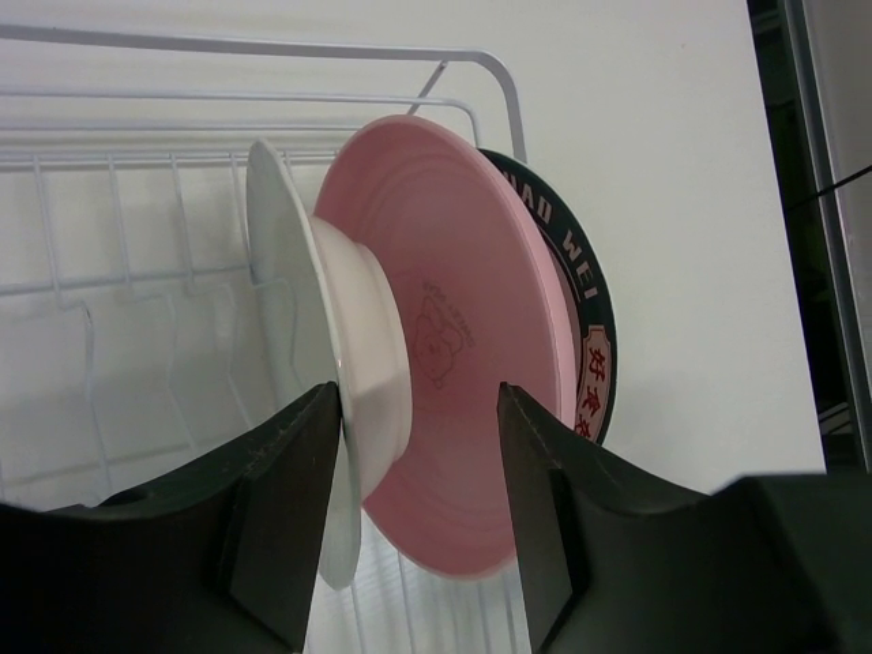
Prompt: Looking at this image, would you say the rack at (123, 184) sits more than 110 mm from the gripper's fingertips in a direct line?
a. Yes b. No
Response: a. Yes

Prompt: In relation to the rack at (123, 184), is the pink plate at (410, 191) right or left in the image?
a. left b. right
Response: b. right

